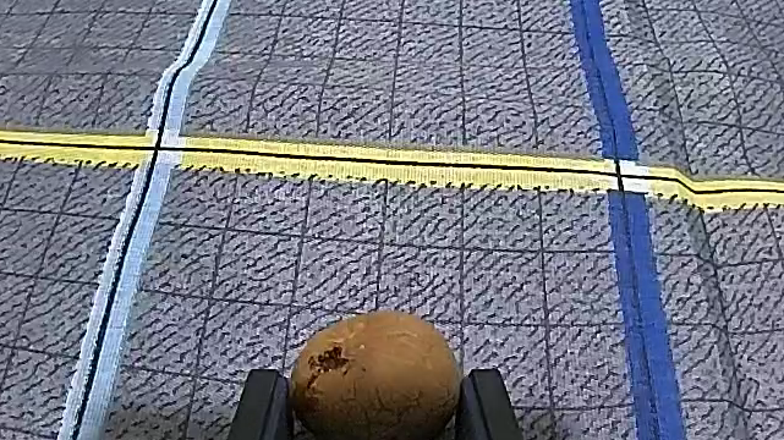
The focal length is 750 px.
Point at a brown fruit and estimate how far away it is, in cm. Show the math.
Position in the image: (372, 378)
Endpoints: (291, 384), (459, 384)
Span in the image = 459 − 291 = 168 px
Actual span ≈ 2.6 cm
Distance from the camera = focal length × actual span / span in the image = 750 × 2.6 / 168 = 11.6 cm
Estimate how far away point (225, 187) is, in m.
0.16
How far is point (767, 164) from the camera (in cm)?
16.5
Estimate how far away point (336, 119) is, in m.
0.18
